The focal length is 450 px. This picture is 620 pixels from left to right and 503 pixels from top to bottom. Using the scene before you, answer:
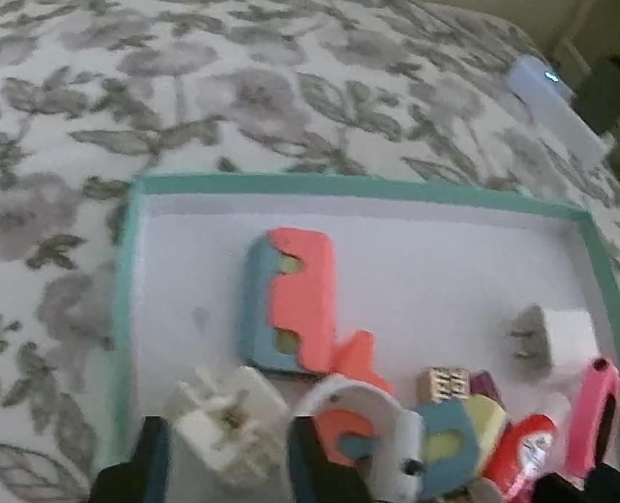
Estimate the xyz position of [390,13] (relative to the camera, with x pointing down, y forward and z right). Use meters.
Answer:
(-0.239, 0.405, 0.089)

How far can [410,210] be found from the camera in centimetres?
25.8

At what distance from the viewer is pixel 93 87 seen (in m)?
0.28

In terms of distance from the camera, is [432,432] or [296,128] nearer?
[432,432]

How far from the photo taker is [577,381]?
0.22 m

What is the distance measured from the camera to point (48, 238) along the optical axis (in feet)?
0.70

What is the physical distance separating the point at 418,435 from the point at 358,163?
0.18 meters

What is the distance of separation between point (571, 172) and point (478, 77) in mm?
117

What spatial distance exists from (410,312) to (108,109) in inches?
8.90

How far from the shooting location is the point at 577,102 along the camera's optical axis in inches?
13.39

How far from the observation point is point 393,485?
0.13 meters

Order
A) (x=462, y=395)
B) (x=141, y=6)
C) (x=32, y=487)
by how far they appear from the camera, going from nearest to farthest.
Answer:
(x=32, y=487)
(x=462, y=395)
(x=141, y=6)

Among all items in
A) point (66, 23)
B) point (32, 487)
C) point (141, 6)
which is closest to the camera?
point (32, 487)

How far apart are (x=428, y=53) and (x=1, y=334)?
0.40m

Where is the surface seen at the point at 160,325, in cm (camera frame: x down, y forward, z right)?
(3.5, 20.2, -7.0)

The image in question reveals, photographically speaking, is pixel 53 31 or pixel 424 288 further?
pixel 53 31

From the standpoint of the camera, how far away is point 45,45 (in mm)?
297

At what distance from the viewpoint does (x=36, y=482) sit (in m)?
0.15

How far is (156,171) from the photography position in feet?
0.81

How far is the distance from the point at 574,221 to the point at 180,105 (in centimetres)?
28.1

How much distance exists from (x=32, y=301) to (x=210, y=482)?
5.02 inches

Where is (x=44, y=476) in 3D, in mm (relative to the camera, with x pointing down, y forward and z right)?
(99, 156, -116)

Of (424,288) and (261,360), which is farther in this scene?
(424,288)
